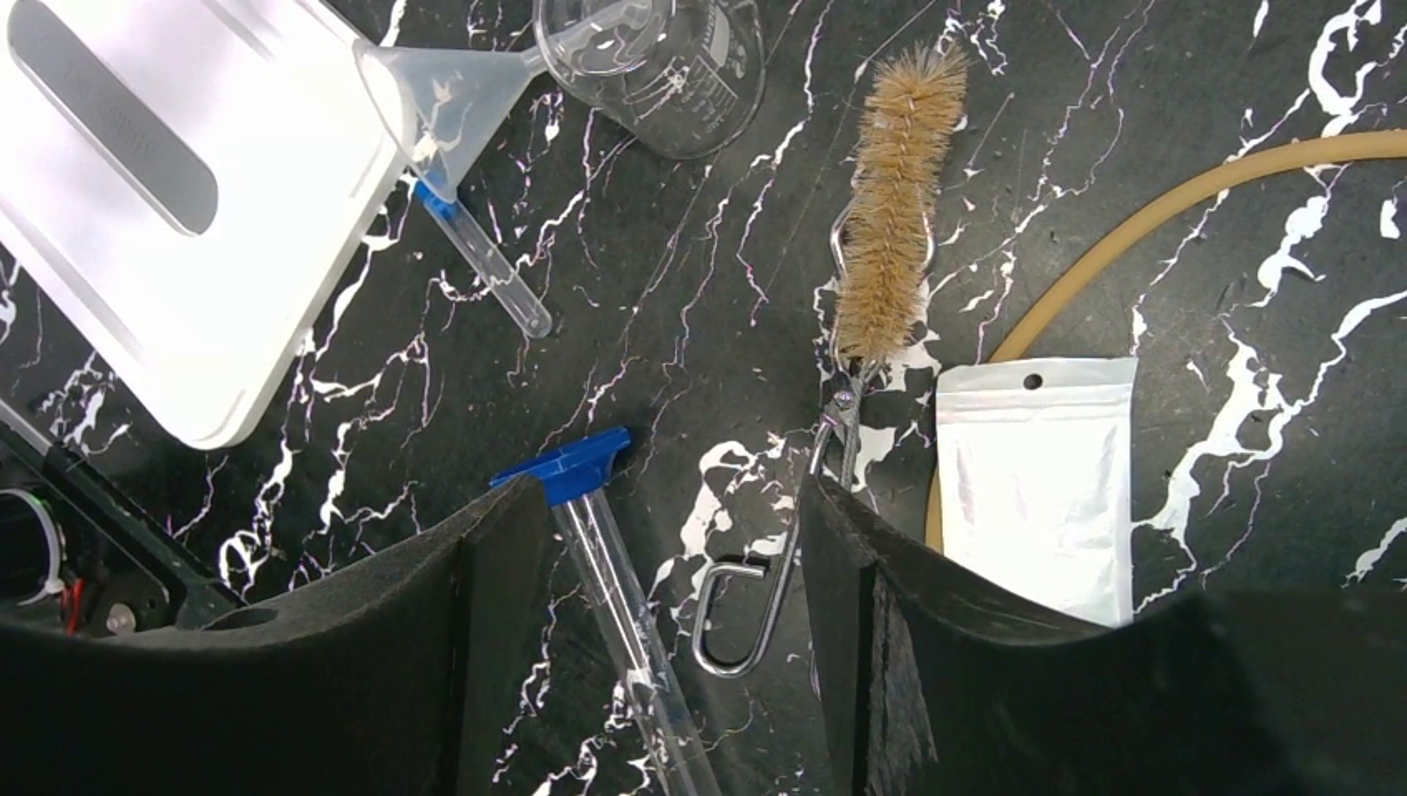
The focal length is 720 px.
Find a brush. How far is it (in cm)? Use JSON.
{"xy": [911, 116], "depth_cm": 20.9}
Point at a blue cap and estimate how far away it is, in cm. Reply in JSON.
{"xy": [573, 468], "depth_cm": 24.7}
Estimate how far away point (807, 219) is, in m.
0.257
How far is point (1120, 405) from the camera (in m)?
0.227
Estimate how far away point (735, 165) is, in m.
0.264
